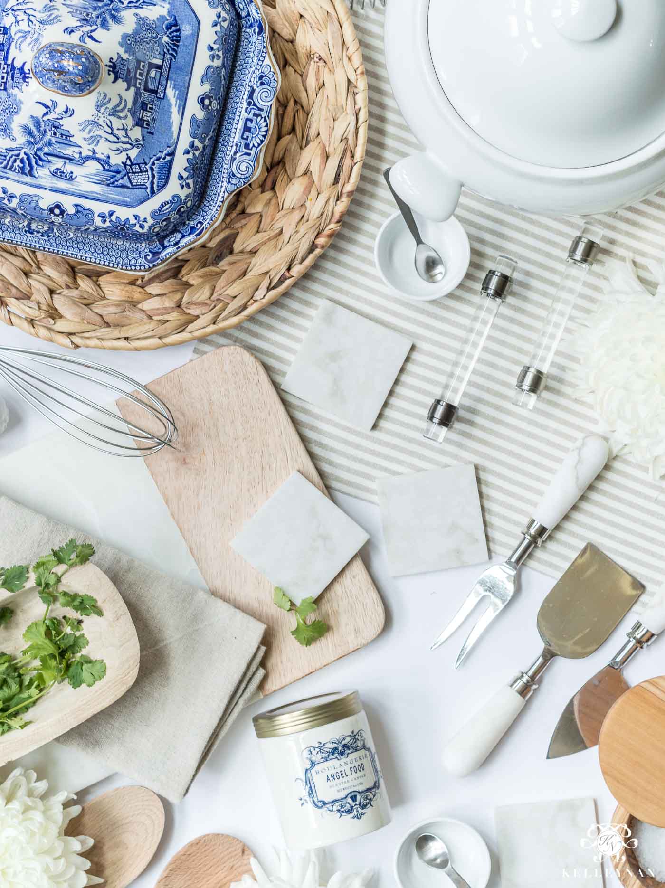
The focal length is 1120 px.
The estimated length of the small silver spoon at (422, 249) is 4.0 inches.
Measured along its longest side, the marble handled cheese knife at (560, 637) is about 8.7 inches.
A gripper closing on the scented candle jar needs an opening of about 3.4 inches.
